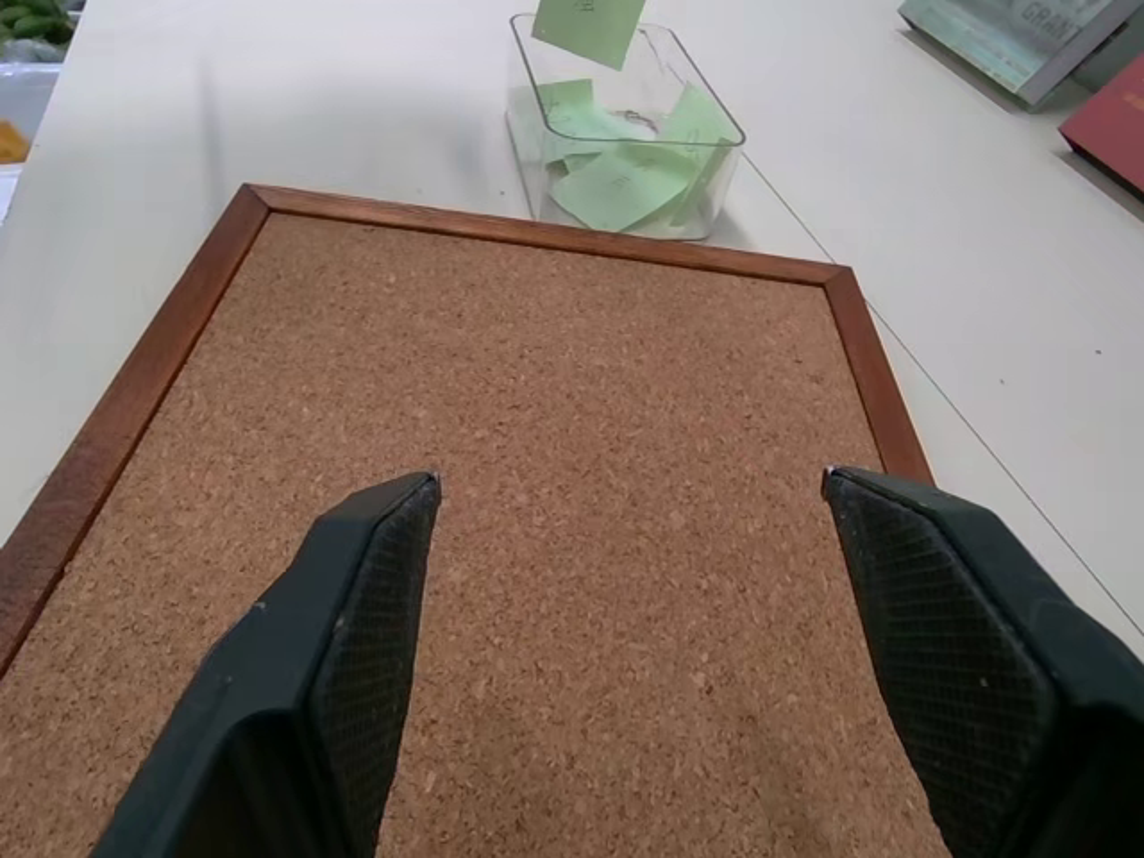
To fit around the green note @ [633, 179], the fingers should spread 3.9 centimetres.
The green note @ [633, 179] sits 35.4 centimetres from the camera.
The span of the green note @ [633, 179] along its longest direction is 5.8 centimetres.
